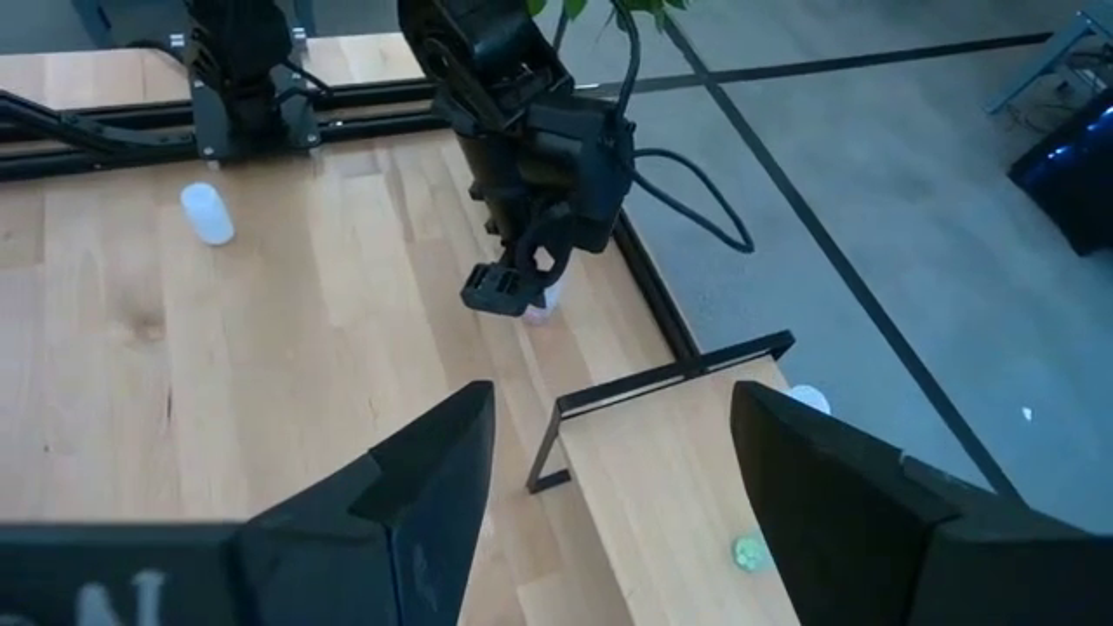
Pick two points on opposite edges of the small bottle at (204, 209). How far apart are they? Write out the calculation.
Real span ~ 6.5 cm
Edge pixels: (192, 185), (222, 244)
Span in the image = sqrt((222 - 192)**2 + (244 - 185)**2) = 66 px
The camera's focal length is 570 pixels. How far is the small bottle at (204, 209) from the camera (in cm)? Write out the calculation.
Distance = focal length * real span / span in the image = 570 * 6.5 / 66 = 56.1 cm
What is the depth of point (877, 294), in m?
1.88
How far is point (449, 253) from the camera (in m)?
0.63
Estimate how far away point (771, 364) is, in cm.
46.3
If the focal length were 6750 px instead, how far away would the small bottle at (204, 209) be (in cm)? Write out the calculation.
Distance = focal length * real span / span in the image = 6750 * 6.5 / 66 = 664.8 cm
